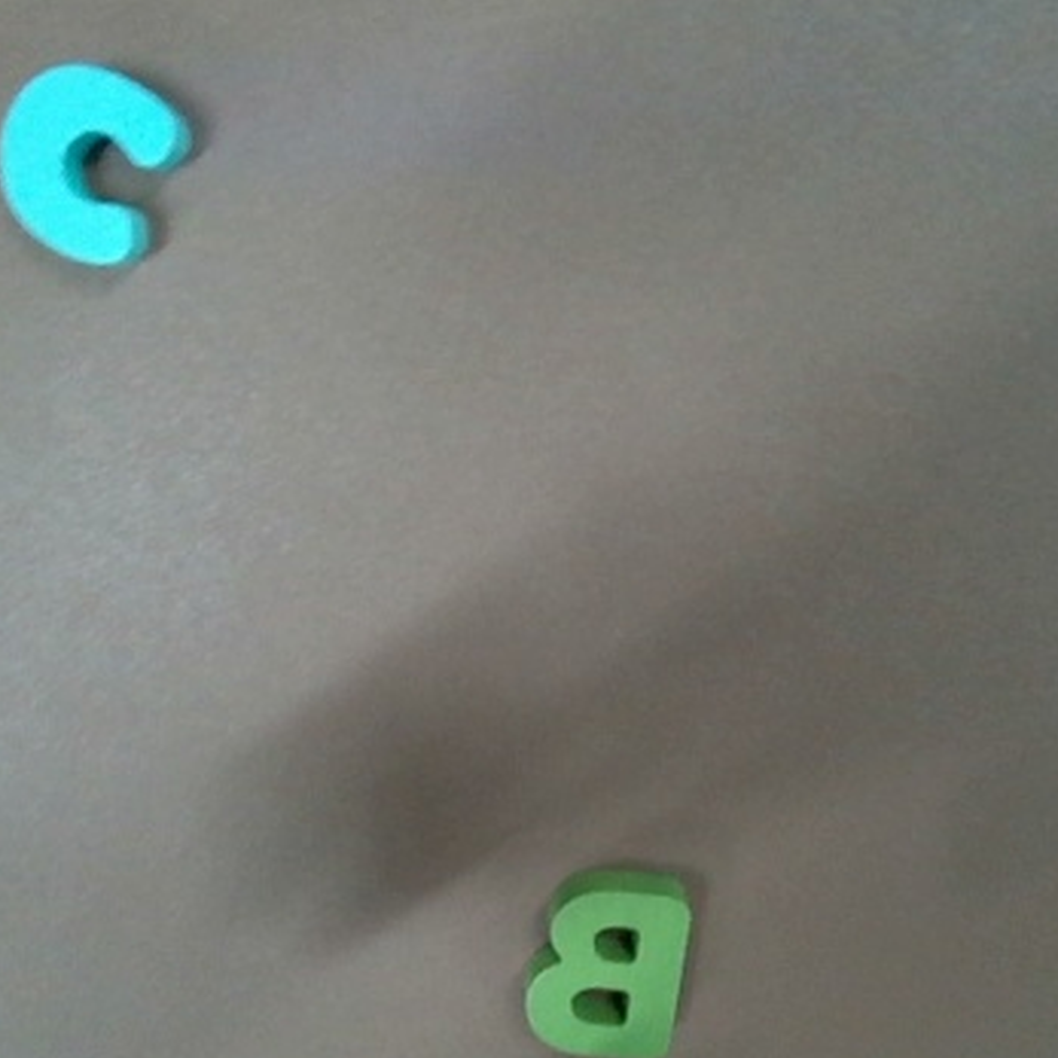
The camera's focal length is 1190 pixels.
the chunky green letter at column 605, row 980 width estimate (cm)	2.3
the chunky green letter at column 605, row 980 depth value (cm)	19.5
